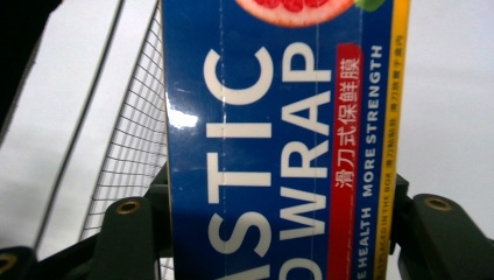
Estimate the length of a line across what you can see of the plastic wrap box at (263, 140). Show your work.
Physical size ≈ 5.7 cm
Opposite edges: (167, 140), (397, 140)
Size in the image = 397 − 167 = 230 px
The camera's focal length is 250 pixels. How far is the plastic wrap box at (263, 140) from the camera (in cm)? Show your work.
Distance = focal length × physical size ÷ size in the image = 250 × 5.7 ÷ 230 = 6.2 cm
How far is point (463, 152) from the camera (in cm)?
24.6
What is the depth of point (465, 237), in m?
0.06
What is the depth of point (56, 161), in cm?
32.3
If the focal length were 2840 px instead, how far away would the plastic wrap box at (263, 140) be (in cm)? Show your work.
Distance = focal length × physical size ÷ size in the image = 2840 × 5.7 ÷ 230 = 70.4 cm
